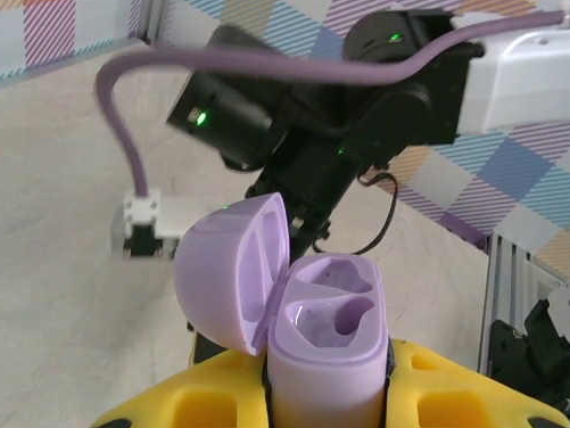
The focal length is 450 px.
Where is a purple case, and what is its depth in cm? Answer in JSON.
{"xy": [314, 310], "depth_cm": 7.9}
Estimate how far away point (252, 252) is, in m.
0.079
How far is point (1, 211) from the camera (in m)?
0.449
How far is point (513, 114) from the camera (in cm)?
25.6
